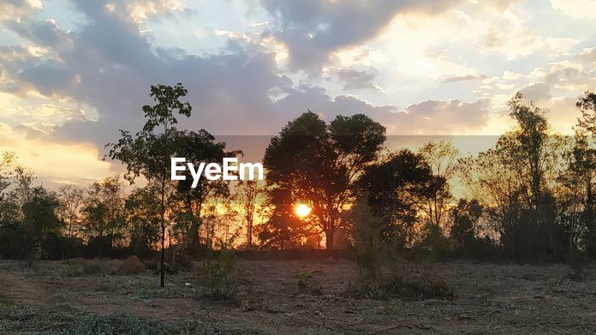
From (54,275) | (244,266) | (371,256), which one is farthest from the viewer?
(244,266)

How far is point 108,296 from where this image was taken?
13378 millimetres

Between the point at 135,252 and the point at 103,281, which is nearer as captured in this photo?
the point at 103,281

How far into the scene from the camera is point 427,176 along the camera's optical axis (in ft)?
130

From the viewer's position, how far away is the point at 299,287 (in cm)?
1612

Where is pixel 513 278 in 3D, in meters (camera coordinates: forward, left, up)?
(21.53, -8.33, -4.27)

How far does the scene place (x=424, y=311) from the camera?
11818 millimetres

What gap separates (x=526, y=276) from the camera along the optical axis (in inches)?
874

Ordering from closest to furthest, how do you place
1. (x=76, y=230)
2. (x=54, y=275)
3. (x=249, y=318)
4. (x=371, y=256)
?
(x=249, y=318) < (x=371, y=256) < (x=54, y=275) < (x=76, y=230)

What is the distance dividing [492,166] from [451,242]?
7420 mm

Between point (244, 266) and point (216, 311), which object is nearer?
point (216, 311)

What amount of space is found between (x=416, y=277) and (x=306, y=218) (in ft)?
90.4

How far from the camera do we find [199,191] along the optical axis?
122 ft

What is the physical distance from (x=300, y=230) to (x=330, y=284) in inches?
924

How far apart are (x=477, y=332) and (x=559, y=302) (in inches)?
187

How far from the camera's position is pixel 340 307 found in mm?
12616

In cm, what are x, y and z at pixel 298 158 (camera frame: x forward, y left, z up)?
(3933, -6, 58)

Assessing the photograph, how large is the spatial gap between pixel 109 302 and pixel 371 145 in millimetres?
29620

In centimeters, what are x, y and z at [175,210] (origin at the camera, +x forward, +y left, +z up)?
(1767, 381, -134)

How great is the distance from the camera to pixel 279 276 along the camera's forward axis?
2261 centimetres

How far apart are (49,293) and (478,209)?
33.4 metres

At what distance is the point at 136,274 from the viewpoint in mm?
21069

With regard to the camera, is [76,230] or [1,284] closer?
[1,284]
